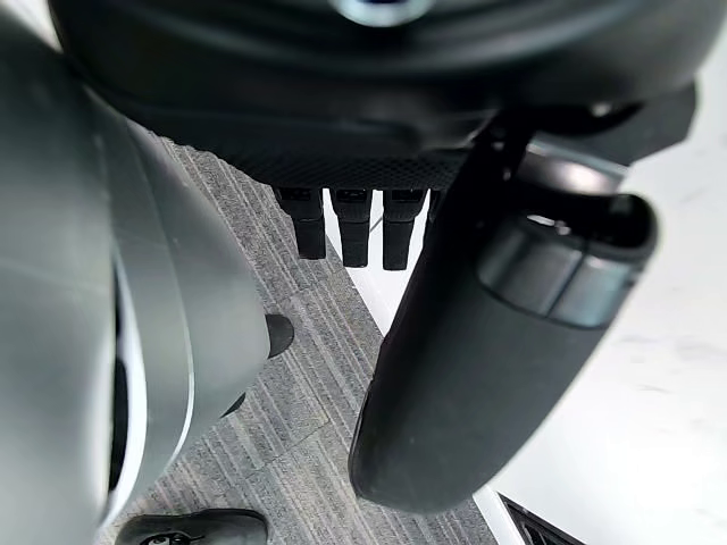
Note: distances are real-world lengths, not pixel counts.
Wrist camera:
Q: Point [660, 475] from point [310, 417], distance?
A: 446 mm
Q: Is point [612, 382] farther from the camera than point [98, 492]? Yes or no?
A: yes
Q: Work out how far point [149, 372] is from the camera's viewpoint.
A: 75 mm
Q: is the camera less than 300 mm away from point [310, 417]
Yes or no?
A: no
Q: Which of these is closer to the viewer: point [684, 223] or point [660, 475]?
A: point [684, 223]
